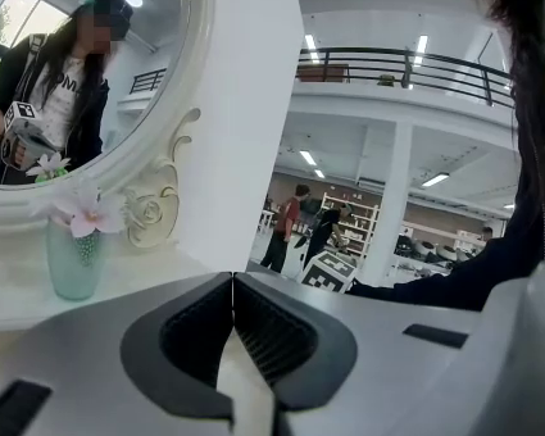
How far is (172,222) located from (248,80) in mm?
438

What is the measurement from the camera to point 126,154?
239 mm

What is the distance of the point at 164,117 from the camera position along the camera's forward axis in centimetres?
26.7

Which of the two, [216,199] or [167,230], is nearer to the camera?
[167,230]

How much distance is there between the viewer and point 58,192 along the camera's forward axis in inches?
4.74

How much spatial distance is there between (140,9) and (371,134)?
322.2 centimetres

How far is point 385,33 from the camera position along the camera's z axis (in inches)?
92.24

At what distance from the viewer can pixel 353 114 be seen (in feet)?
7.490

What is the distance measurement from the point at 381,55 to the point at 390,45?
1.774 feet

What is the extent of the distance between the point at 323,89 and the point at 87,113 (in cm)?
289.8

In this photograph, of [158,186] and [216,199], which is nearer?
[158,186]

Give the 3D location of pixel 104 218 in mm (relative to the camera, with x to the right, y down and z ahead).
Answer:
(-161, 8, 147)

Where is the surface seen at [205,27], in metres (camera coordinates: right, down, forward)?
(-0.117, -0.366, 0.246)

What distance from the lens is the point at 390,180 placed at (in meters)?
2.176

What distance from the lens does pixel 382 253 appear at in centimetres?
225.2

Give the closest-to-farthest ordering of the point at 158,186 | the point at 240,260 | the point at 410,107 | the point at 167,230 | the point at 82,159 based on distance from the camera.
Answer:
the point at 82,159, the point at 158,186, the point at 167,230, the point at 240,260, the point at 410,107

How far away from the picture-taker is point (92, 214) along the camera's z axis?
0.457 feet

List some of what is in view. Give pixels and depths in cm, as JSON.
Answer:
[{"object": "vase", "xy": [75, 262], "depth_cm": 15.3}]
